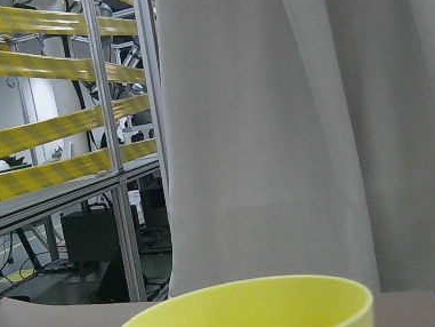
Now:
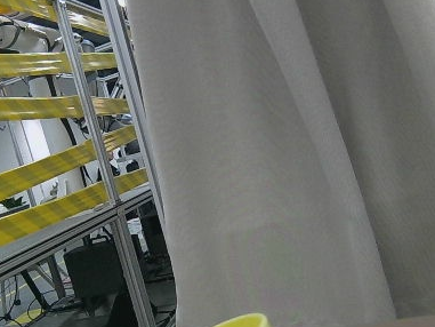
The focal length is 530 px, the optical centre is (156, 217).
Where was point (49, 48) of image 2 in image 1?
[67, 8]
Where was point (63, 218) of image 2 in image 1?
[66, 180]
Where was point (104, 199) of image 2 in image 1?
[108, 166]
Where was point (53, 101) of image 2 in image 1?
[66, 62]
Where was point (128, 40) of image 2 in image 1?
[151, 7]
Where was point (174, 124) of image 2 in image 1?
[188, 95]
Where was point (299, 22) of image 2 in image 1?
[323, 6]
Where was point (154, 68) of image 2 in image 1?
[175, 37]
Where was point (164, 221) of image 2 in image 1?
[169, 190]
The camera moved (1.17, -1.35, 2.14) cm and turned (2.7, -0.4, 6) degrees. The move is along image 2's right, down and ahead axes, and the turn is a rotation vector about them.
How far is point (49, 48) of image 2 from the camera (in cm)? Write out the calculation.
Same point in image 1: (67, 8)
Lens distortion: small
With the camera's turn undone = (67, 8) rotated by (-2.7, 0.4, -6) degrees = (53, 47)
Parallax in x = 53 - 49 = 4 px, too small to triangulate
Depth by eye ≈ 228.8 cm
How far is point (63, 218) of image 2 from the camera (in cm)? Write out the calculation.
Same point in image 1: (66, 180)
Lens distortion: small
With the camera's turn undone = (66, 180) rotated by (-2.7, 0.4, -6) degrees = (68, 214)
Parallax in x = 68 - 63 = 5 px, too small to triangulate
Depth by eye ≈ 195.1 cm
